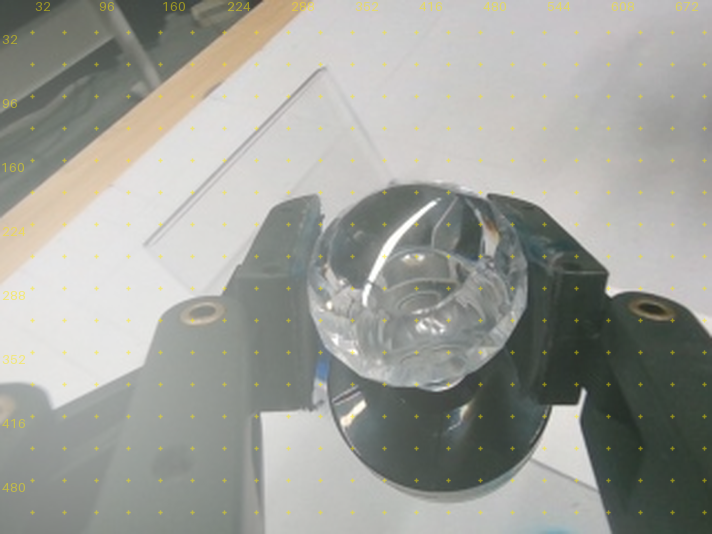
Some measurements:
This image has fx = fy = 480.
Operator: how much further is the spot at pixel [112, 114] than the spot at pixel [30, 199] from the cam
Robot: 1.307 meters
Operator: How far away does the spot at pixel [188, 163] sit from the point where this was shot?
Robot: 0.390 meters
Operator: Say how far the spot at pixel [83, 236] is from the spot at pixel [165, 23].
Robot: 2.013 meters
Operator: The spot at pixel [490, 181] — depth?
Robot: 0.317 meters
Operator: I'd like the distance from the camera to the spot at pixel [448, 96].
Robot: 0.380 meters
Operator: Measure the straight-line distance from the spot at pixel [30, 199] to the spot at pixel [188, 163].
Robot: 0.160 meters
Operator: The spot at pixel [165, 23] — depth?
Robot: 2.020 meters
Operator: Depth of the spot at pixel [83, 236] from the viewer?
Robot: 0.363 meters
